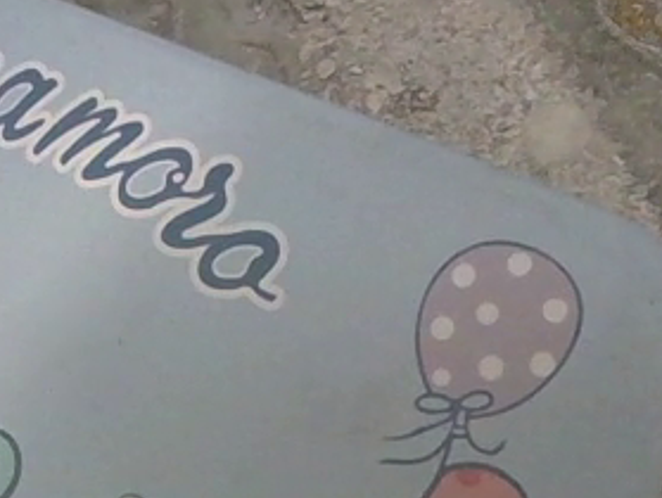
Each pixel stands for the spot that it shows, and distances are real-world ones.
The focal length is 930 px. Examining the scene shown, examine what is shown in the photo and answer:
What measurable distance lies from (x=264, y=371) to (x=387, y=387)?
13 mm

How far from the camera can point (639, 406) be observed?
87 mm

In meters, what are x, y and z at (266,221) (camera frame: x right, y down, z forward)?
(-0.007, -0.003, 0.103)

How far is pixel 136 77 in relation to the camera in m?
0.114

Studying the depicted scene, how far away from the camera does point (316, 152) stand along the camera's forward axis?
0.104 meters

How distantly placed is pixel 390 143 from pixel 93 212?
0.115 ft

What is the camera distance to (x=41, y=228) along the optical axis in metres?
0.111

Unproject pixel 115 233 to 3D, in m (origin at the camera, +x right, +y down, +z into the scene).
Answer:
(-0.024, -0.001, 0.108)

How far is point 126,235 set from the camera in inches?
4.23

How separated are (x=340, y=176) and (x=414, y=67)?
86mm

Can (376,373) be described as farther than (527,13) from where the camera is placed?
No

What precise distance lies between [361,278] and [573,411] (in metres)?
0.026

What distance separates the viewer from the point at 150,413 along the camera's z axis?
100 millimetres

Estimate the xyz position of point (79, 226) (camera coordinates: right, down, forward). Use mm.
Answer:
(-29, -2, 109)

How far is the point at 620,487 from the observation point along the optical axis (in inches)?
3.37

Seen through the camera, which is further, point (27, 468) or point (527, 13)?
point (527, 13)

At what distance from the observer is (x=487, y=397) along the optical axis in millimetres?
91

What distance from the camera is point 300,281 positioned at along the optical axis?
3.94 inches

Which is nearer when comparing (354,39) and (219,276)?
(219,276)
